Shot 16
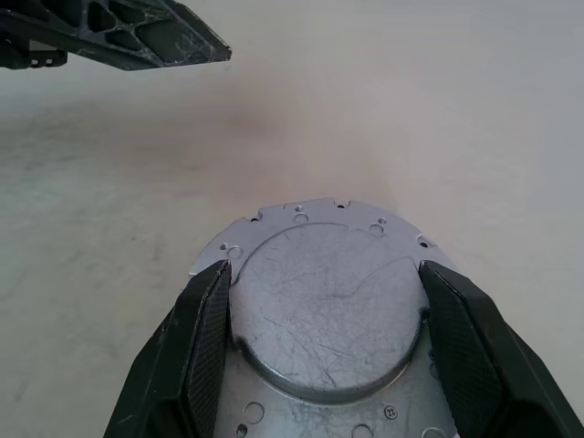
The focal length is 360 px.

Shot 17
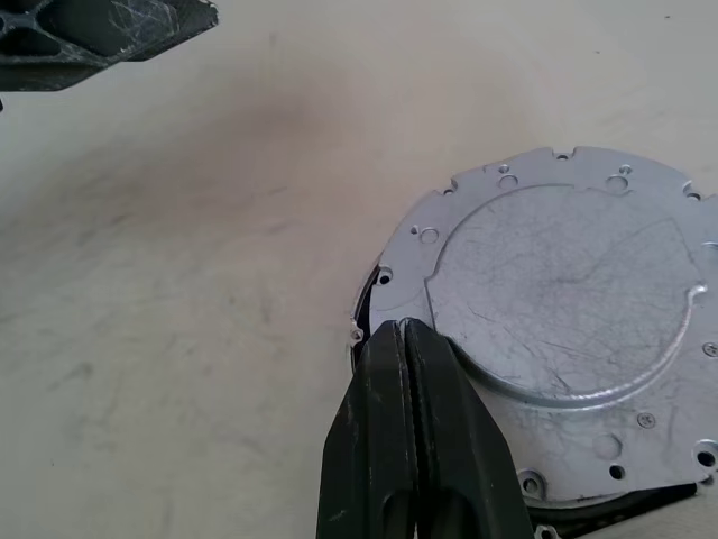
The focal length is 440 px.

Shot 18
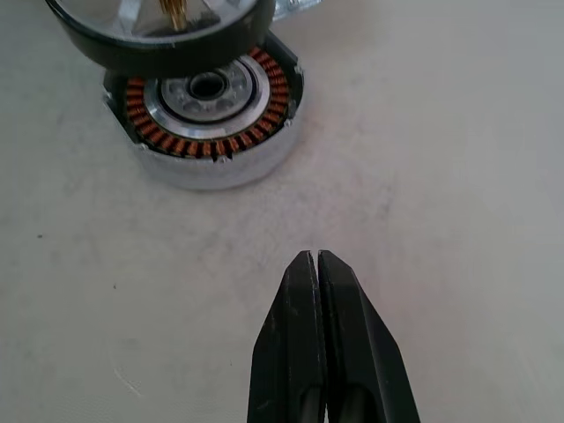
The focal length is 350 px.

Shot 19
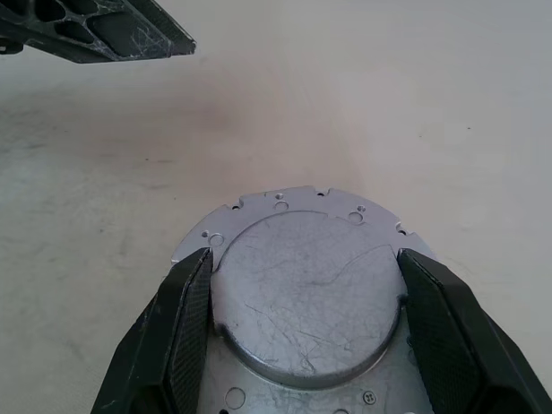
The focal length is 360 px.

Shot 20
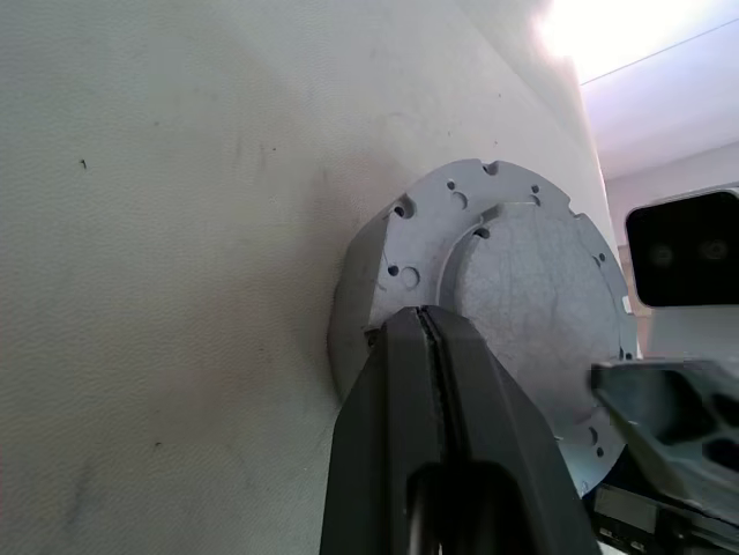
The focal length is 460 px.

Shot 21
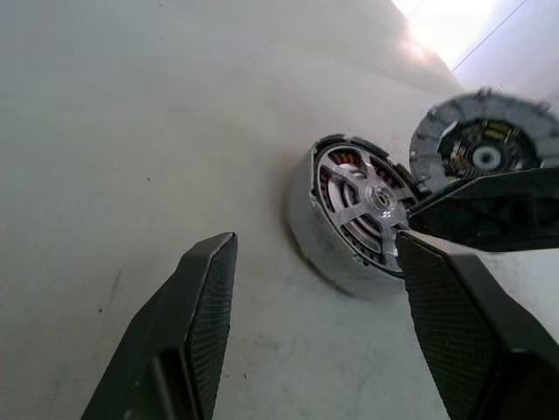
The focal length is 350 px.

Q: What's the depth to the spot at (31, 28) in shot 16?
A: Approx. 103 mm.
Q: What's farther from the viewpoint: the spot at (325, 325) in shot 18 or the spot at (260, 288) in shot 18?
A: The spot at (260, 288) in shot 18.
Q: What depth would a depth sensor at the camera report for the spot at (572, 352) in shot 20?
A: Approx. 125 mm.
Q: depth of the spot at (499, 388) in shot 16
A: Approx. 62 mm.
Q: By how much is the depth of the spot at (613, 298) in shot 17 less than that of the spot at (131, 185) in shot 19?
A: 79 mm.
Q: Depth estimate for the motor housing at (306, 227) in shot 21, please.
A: Approx. 175 mm.
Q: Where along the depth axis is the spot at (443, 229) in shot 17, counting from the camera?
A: Approx. 112 mm.
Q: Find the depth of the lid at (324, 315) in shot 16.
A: Approx. 92 mm.
